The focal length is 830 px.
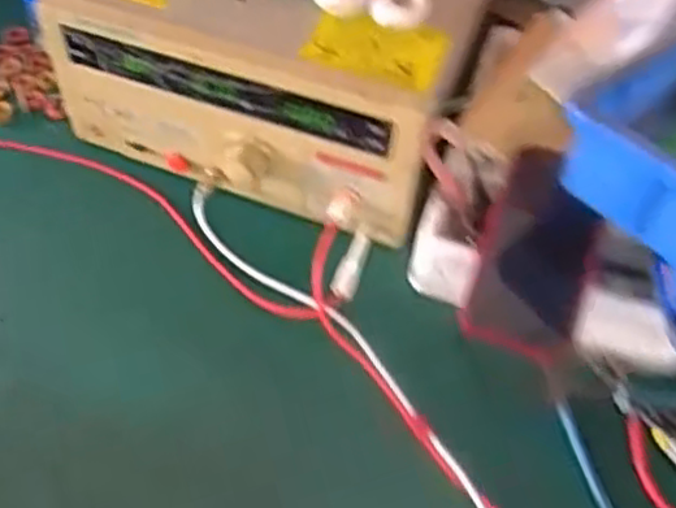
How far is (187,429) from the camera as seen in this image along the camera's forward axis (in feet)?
2.07

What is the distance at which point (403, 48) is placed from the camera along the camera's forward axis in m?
0.62

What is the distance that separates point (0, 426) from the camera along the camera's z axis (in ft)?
2.03

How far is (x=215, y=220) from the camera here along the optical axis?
27.60 inches

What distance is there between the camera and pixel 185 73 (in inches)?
24.63

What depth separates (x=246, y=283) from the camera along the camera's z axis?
2.239ft

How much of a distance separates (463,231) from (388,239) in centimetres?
7.3

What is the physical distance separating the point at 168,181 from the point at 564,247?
349 millimetres

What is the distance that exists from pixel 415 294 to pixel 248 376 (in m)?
0.15

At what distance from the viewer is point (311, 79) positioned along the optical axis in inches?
23.09

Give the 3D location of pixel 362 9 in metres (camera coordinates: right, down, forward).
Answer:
(0.017, -0.185, 0.619)

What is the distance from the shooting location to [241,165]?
0.68 m

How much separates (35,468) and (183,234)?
21.9 centimetres

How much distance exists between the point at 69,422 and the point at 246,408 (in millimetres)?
137

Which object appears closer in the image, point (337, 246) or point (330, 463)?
point (330, 463)

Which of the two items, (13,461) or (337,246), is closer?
(13,461)

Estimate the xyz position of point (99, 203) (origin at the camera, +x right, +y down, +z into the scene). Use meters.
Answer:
(-0.209, -0.044, 0.701)

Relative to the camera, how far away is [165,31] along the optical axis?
60.9 centimetres

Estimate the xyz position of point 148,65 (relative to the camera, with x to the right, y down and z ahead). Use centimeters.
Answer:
(-15.0, -15.0, 63.6)
